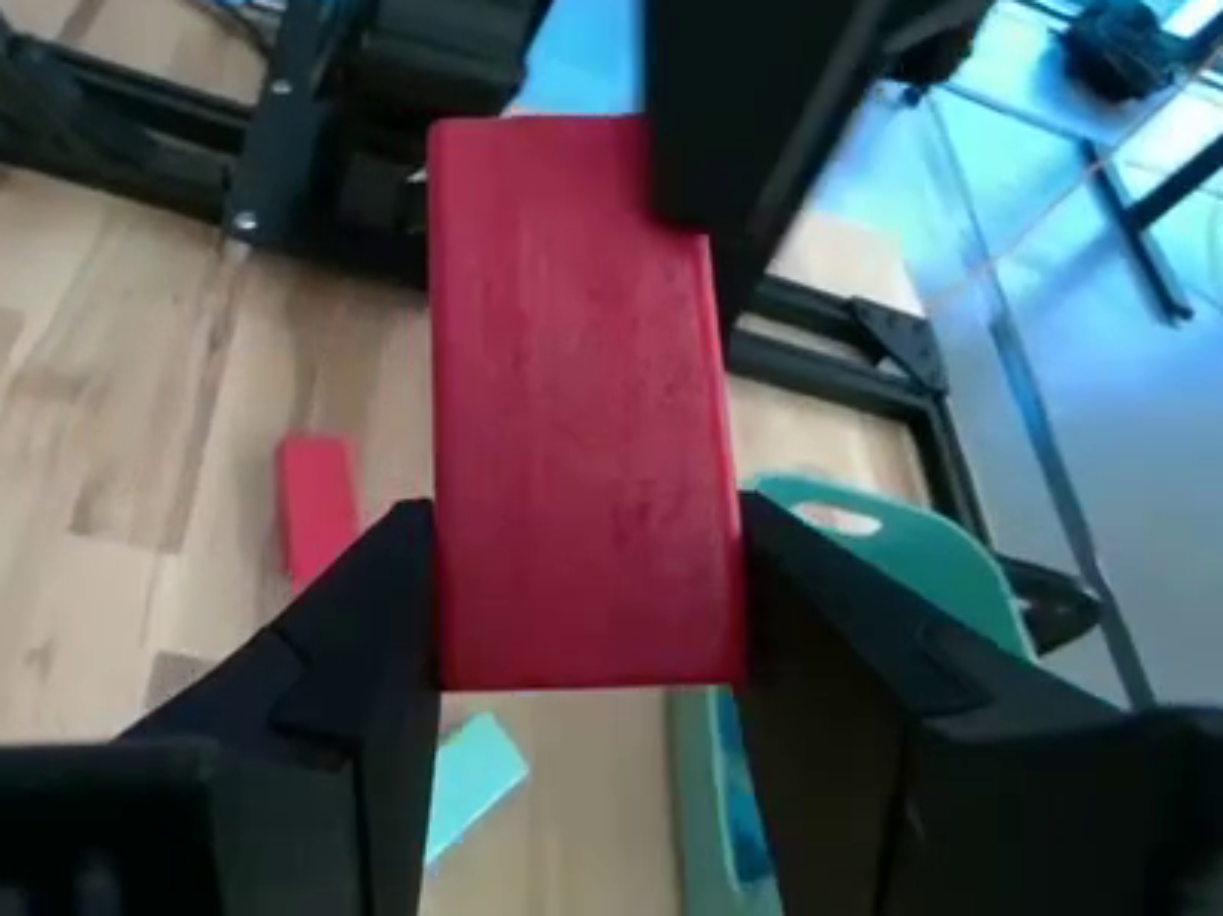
- Not the length, the width: how wide is the red bar block?
- about 1.1 inches
- What does the red bar block measure lengthwise?
- about 2.3 inches
- How far into the scene is the red bar block, counting from the camera?
- about 3.9 inches
